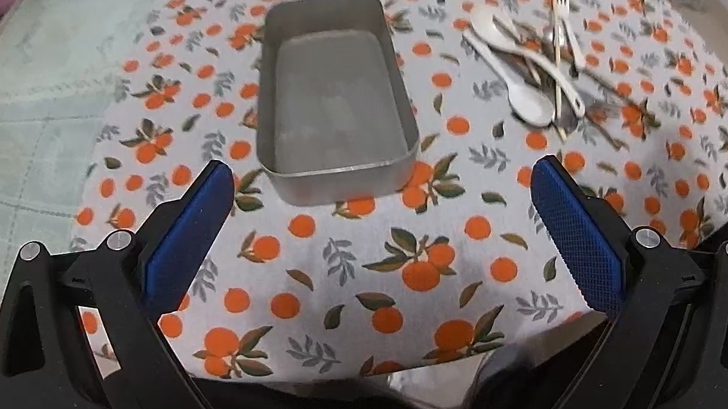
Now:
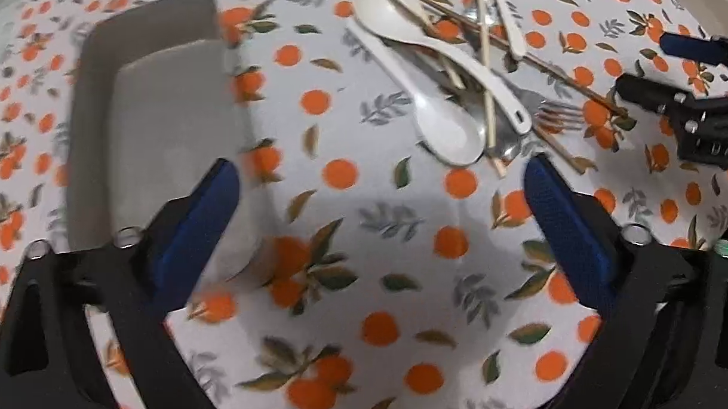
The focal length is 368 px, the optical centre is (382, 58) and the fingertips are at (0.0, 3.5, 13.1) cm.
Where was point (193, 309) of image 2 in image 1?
[338, 207]
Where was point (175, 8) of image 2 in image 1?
[343, 3]
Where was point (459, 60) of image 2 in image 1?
[541, 63]
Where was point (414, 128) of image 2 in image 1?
[508, 103]
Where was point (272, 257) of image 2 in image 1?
[408, 172]
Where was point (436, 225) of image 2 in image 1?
[519, 164]
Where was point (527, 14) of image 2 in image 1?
[587, 43]
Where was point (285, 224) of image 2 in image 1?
[418, 152]
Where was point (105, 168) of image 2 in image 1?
[272, 107]
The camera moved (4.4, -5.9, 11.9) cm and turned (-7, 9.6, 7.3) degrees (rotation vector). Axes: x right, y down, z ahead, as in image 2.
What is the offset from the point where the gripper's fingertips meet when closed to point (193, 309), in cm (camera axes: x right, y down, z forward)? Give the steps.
In image 1: (338, 207)
Lens distortion: too large to triangulate
Depth by eye ≈ 15.9 cm
Right of the camera ≈ -11.2 cm
Down from the camera ≈ 14.9 cm
Offset = (right, down, depth) - fingertips = (-11.2, 14.9, 15.9) - (0.0, 3.5, 13.1) = (-11.2, 11.4, 2.8) cm
Would closing now pinch that exact spot? no
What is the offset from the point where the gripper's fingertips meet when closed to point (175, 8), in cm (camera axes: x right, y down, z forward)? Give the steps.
In image 1: (343, 3)
Lens distortion: too large to triangulate
Depth by eye ≈ 25.2 cm
Right of the camera ≈ -16.1 cm
Down from the camera ≈ -3.9 cm
Offset = (right, down, depth) - fingertips = (-16.1, -3.9, 25.2) - (0.0, 3.5, 13.1) = (-16.1, -7.4, 12.1) cm
Would closing now pinch that exact spot? no
